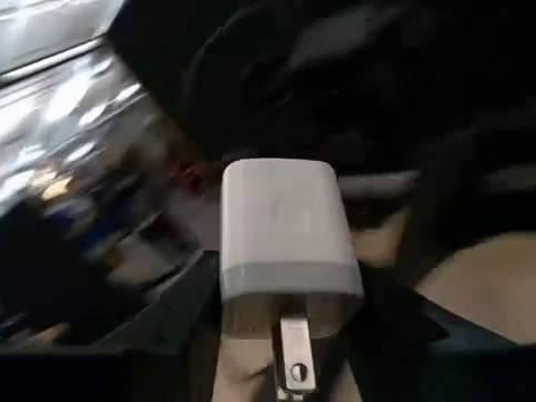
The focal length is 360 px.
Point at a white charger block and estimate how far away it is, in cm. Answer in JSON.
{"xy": [288, 257], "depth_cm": 8.3}
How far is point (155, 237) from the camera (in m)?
3.341
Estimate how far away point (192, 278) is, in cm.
8.4
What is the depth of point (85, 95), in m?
4.243
